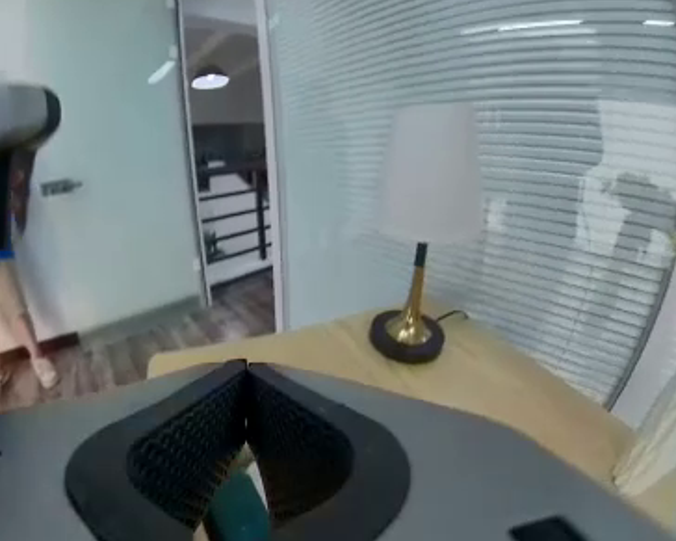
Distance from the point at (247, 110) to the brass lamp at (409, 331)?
around 200.9 cm
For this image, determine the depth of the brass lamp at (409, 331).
around 50.0 cm
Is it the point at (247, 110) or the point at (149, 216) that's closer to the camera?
the point at (149, 216)
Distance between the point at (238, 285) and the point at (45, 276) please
around 139.6 cm
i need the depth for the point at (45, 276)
around 95.1 cm
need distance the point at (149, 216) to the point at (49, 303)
around 77.3 cm
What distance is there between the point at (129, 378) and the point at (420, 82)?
around 158.4 cm
